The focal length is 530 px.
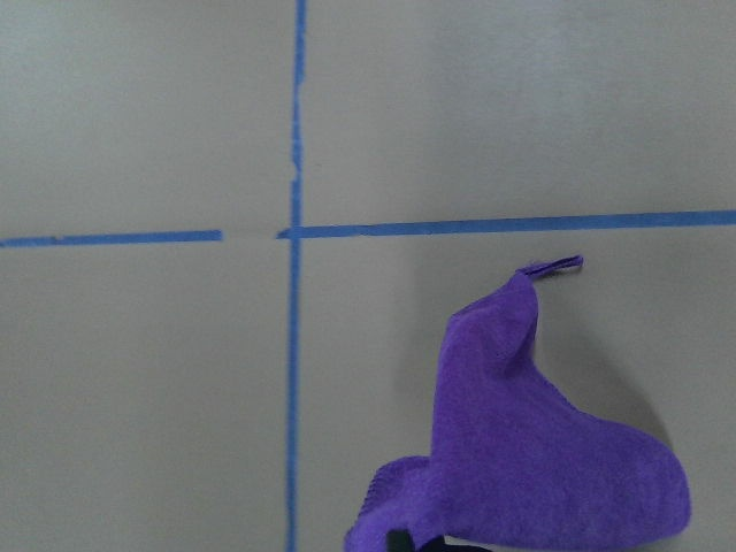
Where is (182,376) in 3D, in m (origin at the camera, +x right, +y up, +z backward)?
(-0.168, -0.092, -0.477)

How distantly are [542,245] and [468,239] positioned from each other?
0.054 meters

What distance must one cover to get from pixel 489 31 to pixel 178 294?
0.348m

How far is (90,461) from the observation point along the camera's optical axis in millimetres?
500

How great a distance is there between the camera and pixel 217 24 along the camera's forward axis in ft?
1.635

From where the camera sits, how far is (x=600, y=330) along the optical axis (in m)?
0.376

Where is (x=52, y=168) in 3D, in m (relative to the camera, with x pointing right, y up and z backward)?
(-0.326, 0.109, -0.546)

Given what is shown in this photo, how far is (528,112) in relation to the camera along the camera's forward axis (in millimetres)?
404

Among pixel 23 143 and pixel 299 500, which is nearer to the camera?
pixel 299 500

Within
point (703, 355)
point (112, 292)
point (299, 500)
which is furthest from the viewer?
point (112, 292)

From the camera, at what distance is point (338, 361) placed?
0.433 m

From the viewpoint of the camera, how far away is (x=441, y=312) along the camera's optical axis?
16.19 inches

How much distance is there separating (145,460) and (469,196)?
369 mm

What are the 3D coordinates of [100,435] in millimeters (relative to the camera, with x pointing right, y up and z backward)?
(-253, -151, -499)

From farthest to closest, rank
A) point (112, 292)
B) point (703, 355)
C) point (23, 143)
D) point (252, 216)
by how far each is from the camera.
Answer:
point (23, 143), point (112, 292), point (252, 216), point (703, 355)

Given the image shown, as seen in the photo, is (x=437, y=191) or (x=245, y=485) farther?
(x=245, y=485)

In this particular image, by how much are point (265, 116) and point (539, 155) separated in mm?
239

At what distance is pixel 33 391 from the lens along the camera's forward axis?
528 mm

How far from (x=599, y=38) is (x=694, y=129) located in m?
0.095

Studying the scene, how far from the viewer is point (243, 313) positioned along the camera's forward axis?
464 millimetres

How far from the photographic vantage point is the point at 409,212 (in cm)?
42.6

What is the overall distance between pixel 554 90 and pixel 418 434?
11.05 inches

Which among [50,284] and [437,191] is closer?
[437,191]
